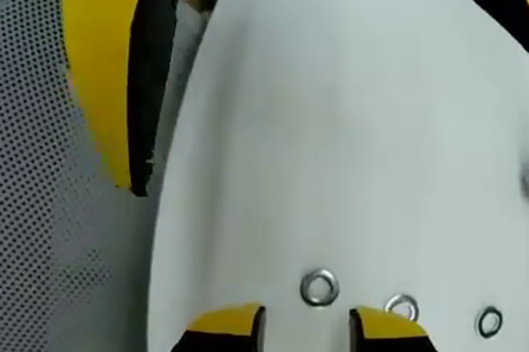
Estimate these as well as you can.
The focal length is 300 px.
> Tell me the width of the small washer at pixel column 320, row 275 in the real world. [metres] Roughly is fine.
It's about 0.02 metres across.
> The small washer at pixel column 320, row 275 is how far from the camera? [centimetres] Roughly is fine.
Its depth is about 14 centimetres.
